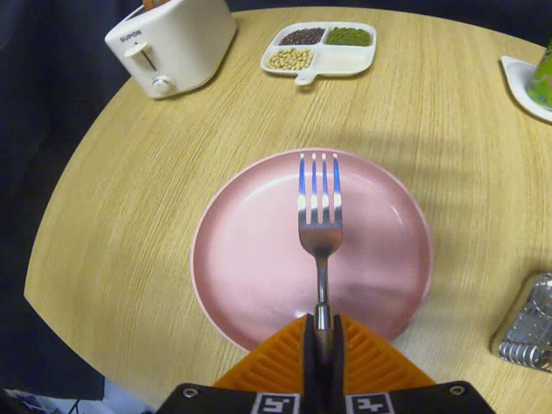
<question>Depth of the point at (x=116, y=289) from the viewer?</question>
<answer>approximately 294mm</answer>
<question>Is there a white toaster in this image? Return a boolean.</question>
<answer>true</answer>
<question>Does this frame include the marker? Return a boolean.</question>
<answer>false</answer>
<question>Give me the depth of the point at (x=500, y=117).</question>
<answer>approximately 243mm</answer>
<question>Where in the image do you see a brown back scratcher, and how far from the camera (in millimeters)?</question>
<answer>brown back scratcher not visible</answer>
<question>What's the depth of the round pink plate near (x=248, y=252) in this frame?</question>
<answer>approximately 257mm</answer>
